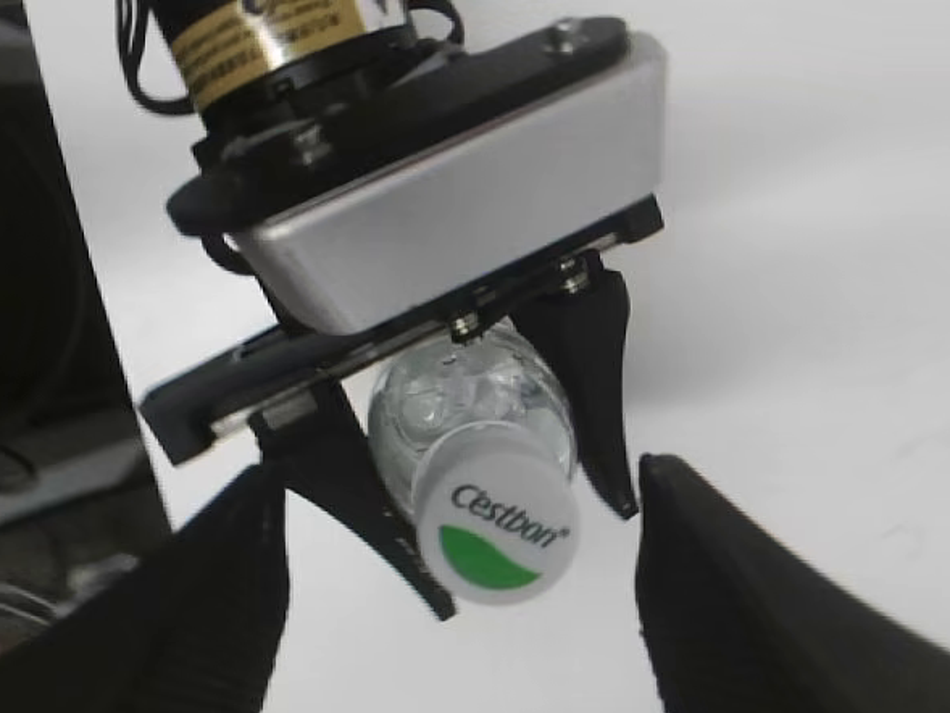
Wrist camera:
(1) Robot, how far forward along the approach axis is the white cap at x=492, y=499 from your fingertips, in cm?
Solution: about 2.4cm
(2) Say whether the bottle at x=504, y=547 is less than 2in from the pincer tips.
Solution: yes
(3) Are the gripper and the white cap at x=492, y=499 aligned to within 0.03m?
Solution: yes
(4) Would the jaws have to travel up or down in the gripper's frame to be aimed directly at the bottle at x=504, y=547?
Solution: down
